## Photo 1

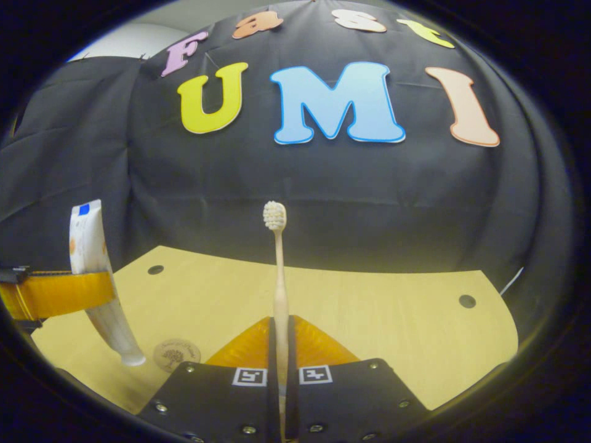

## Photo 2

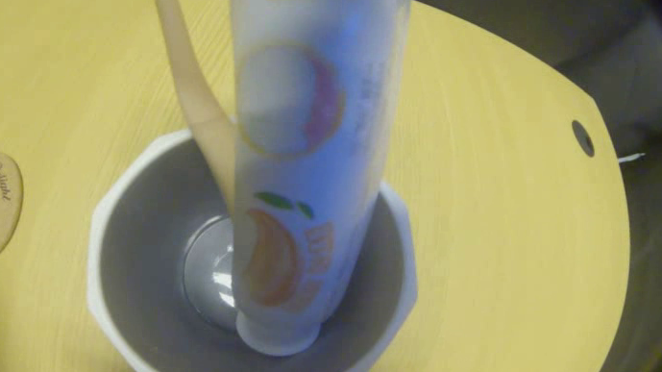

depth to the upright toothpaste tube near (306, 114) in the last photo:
44 mm
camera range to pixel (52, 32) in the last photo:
171 mm
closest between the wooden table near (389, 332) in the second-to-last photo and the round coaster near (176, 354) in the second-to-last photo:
The round coaster
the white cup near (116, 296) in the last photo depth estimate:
54 mm
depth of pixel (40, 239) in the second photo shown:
119 mm
